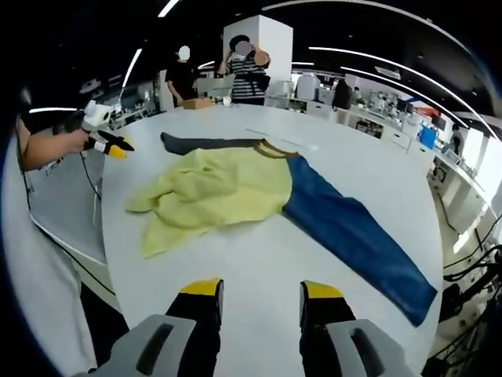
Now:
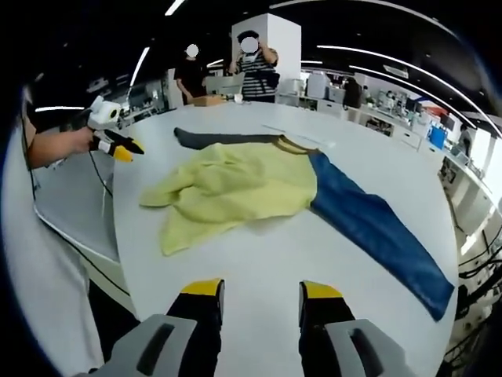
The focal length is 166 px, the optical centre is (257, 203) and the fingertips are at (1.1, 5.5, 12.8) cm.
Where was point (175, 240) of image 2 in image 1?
[153, 244]
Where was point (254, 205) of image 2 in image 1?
[225, 211]
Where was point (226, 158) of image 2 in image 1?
[205, 164]
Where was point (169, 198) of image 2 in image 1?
[150, 204]
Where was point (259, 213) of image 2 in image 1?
[229, 218]
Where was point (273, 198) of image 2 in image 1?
[245, 203]
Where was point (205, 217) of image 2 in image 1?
[180, 223]
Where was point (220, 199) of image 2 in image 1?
[195, 205]
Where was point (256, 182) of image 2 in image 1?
[228, 189]
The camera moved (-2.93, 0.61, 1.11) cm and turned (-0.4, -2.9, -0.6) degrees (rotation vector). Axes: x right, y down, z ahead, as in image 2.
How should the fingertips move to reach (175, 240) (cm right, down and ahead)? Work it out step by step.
Match in image 1: (153, 244)
Lens distortion: too large to triangulate
Estimated depth ≈ 19.8 cm
Right of the camera ≈ -10.9 cm
Down from the camera ≈ 4.9 cm
From the fingertips = (right, down, depth) − fingertips = (-10.9, 4.9, 19.8) − (1.1, 5.5, 12.8) = (-12.0, -0.6, 7.0) cm
If I closed now, would that point be between the fingertips? no
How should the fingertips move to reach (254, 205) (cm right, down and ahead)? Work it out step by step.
Match in image 1: (225, 211)
Lens distortion: small
With the camera's turn undone = (225, 211) rotated by (0.4, 2.9, 0.6) degrees = (234, 209)
Parallax in x = 234 − 254 = -20 px
Pixels from centre = 234 − 257 = -23 px
Depth = (focal length × move right − pixels from centre × move ahead) / parallax = (166 × (-2.93) − (-23) × 1.11) / (-20) = (-486.38 − (-25.53)) / (-20) = -460.85 / (-20) = 23.0 cm
Right of the camera = (x − centre x) × depth / focal length = (254 − 257) × 23.0 / 166 = -0.4 cm
Down from the camera = (y − centre y) × depth / focal length = (205 − 203) × 23.0 / 166 = 0.3 cm
From the fingertips = (right, down, depth) − fingertips = (-0.4, 0.3, 23.0) − (1.1, 5.5, 12.8) = (-1.5, -5.2, 10.2) cm
If I closed now, would that point be between the fingertips? no
